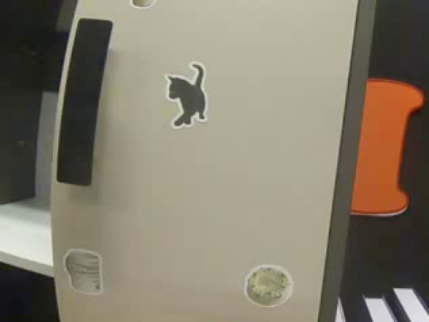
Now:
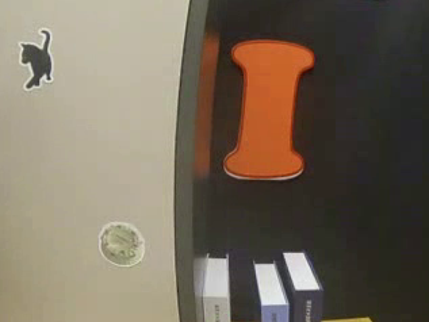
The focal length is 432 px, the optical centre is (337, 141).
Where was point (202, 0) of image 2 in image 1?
[365, 37]
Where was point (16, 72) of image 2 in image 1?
[163, 108]
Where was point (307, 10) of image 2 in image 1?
[417, 49]
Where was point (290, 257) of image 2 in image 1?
[401, 293]
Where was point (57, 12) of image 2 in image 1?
[209, 44]
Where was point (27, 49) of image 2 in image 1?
[176, 83]
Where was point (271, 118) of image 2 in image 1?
[380, 156]
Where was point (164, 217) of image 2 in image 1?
[315, 259]
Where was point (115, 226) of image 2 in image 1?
[264, 268]
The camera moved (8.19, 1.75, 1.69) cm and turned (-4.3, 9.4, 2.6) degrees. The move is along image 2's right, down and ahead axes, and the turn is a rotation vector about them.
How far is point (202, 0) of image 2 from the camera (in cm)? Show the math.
Same point in image 1: (365, 37)
Lens distortion: too large to triangulate
Depth ~ 36.9 cm
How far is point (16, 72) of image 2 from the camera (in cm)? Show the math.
Same point in image 1: (163, 108)
Lens distortion: too large to triangulate
Depth ~ 32.9 cm
